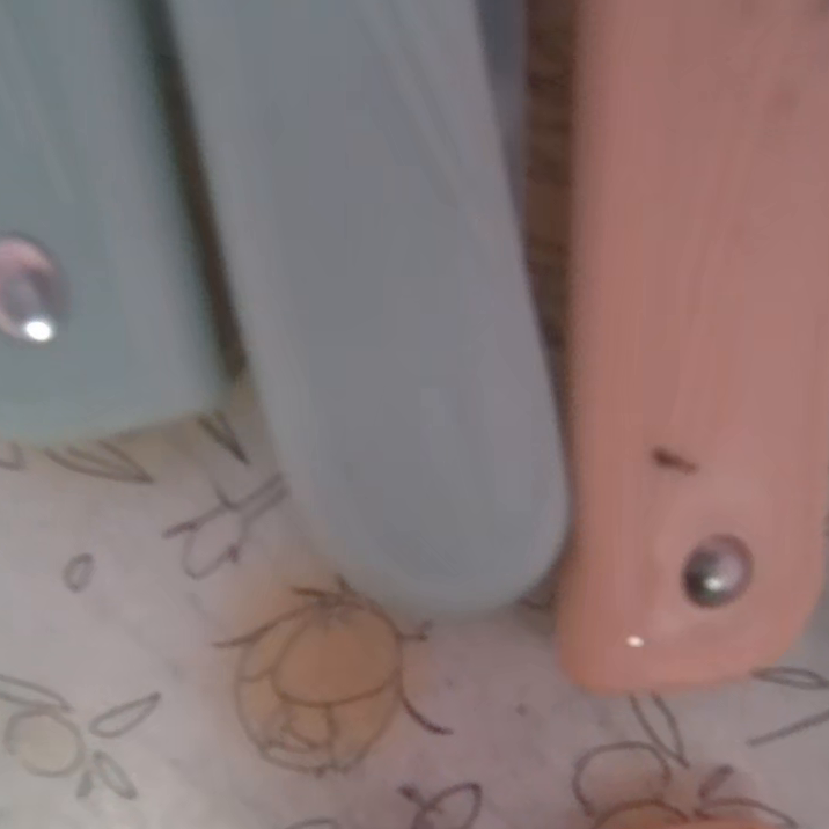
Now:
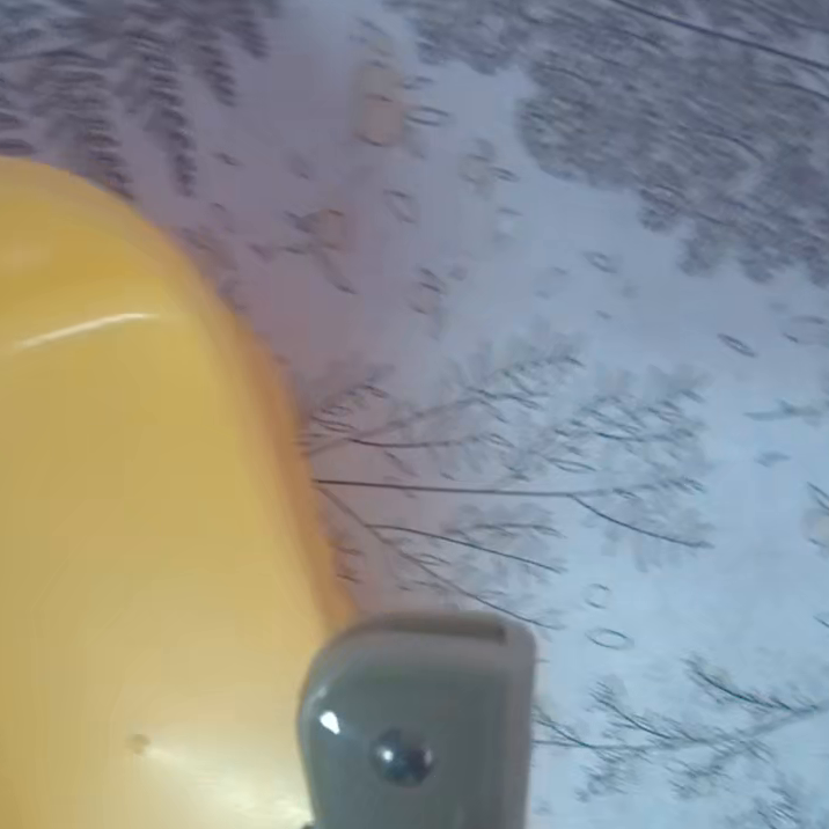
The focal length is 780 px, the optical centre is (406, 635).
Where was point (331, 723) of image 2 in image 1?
moved
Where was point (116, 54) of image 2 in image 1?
out of view
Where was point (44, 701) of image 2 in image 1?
out of view
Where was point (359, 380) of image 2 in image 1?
out of view
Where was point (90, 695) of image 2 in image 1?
out of view
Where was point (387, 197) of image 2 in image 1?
out of view
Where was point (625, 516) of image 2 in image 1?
out of view
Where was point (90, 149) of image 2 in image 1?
out of view
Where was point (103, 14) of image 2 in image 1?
out of view
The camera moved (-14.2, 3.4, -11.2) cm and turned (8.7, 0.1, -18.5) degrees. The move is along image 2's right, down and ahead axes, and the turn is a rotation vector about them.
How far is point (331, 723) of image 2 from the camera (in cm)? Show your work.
Same point in image 1: it moved, so can't triangulate
Estimated depth ≈ 7.3 cm
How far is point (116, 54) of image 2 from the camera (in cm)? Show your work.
Same point in image 1: out of view, so can't triangulate
Estimated depth ≈ 18.3 cm
